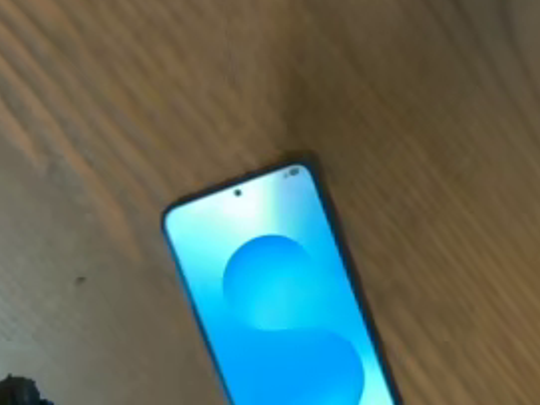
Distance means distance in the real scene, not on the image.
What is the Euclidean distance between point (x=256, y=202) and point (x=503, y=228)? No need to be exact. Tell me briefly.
Roughly 0.14 metres in a straight line.
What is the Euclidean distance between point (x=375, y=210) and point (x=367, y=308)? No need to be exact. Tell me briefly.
Roughly 0.05 metres in a straight line.
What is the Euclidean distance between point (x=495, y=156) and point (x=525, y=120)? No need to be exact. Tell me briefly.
Roughly 0.03 metres in a straight line.
